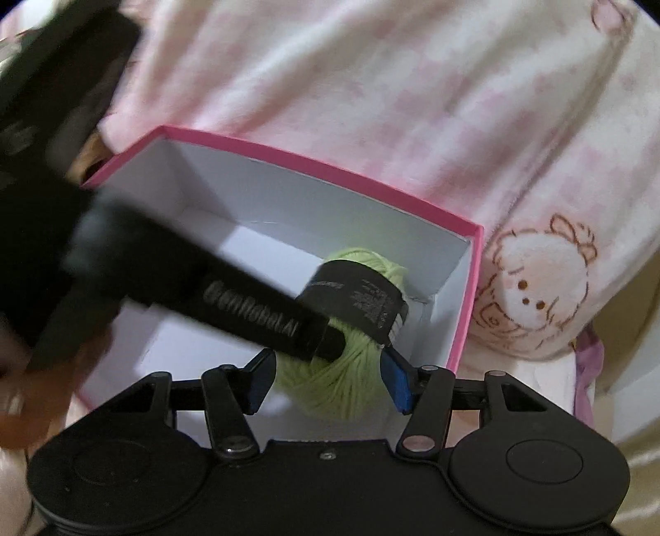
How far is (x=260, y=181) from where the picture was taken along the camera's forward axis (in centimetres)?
21.7

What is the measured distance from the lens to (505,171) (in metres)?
0.161

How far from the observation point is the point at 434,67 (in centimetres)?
14.6

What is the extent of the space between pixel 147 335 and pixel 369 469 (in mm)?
243

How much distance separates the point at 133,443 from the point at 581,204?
24.2 centimetres

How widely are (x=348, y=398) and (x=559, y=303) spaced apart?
0.163 metres

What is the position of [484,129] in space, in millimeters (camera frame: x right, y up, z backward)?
(96, 96, -152)

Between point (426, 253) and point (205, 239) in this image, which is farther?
point (205, 239)

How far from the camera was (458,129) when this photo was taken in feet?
0.527

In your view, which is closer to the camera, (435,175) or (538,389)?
(435,175)

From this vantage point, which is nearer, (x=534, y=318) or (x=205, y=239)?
(x=534, y=318)

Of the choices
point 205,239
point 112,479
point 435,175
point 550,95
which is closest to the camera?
point 112,479

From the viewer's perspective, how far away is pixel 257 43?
0.579 ft

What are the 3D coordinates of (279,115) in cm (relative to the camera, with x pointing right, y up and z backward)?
(-3.6, 13.2, -20.9)

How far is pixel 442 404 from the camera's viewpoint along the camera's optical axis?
0.238 ft

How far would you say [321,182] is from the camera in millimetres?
191

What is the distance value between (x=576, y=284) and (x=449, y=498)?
0.198 m

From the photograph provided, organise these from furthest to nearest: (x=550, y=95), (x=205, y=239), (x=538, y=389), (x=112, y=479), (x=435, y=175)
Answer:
(x=205, y=239) → (x=538, y=389) → (x=435, y=175) → (x=550, y=95) → (x=112, y=479)

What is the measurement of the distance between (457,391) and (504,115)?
159mm

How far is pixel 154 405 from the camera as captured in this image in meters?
0.067

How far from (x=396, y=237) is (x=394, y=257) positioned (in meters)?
0.018

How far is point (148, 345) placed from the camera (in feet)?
0.743

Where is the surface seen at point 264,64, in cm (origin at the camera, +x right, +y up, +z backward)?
(-4.7, 16.8, -18.5)
